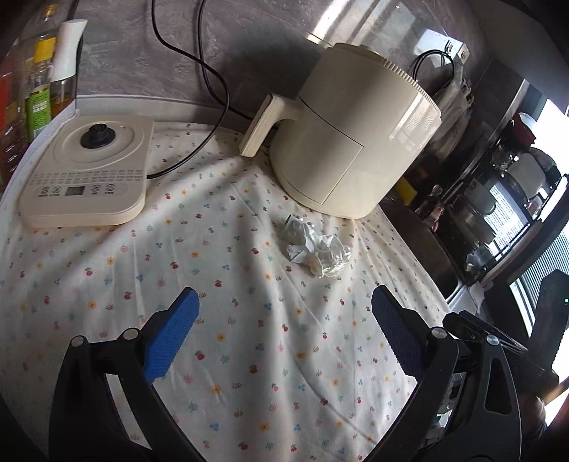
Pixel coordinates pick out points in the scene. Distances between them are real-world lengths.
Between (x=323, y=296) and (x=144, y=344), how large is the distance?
8.19 inches

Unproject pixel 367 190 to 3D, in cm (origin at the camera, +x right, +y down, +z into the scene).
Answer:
(13.3, -5.9, 32.7)

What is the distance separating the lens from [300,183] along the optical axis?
12.44 inches

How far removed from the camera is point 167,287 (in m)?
0.17

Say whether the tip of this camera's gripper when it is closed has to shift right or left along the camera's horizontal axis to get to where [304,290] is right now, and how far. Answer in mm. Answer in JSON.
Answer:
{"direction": "right", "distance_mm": 24}

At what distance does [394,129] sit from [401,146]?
0.122 feet

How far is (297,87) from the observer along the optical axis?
394 millimetres

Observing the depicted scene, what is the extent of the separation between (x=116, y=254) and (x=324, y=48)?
1.616 ft

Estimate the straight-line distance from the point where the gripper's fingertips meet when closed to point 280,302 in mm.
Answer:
94

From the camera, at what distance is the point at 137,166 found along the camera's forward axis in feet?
0.68

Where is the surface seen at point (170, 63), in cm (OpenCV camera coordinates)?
(-19.8, -28.7, 26.3)

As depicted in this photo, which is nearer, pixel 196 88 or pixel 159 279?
pixel 159 279

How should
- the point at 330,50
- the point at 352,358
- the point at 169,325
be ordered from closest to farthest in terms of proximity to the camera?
1. the point at 169,325
2. the point at 352,358
3. the point at 330,50

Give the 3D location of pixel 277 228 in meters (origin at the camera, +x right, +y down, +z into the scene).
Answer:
(-0.009, 0.001, 0.288)

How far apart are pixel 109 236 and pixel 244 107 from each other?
13.87 inches

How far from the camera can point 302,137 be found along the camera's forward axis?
0.974ft

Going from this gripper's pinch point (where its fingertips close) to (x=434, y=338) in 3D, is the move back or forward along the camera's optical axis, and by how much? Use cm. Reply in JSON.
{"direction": "back", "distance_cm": 7.0}

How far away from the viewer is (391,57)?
36.9 centimetres

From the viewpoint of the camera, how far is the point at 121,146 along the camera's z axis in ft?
0.71

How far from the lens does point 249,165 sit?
0.35 meters

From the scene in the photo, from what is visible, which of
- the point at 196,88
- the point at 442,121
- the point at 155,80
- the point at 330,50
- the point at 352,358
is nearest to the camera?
the point at 352,358

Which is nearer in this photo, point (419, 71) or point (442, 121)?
point (419, 71)

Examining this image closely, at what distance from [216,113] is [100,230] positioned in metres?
0.31

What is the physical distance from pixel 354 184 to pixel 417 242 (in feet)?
1.62

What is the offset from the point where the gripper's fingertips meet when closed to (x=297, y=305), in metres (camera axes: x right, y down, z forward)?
(0.015, 0.048, 0.092)

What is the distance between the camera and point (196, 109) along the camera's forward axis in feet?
1.14

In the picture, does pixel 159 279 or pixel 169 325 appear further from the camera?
pixel 159 279
